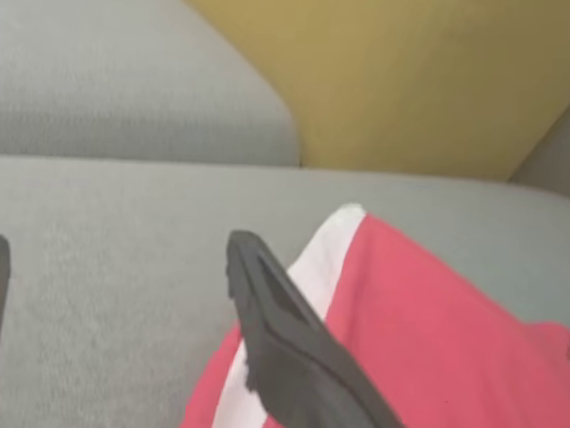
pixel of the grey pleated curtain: No grey pleated curtain in view
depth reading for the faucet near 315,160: Not in the image
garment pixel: 441,404
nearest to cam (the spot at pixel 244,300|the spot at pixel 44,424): The spot at pixel 244,300
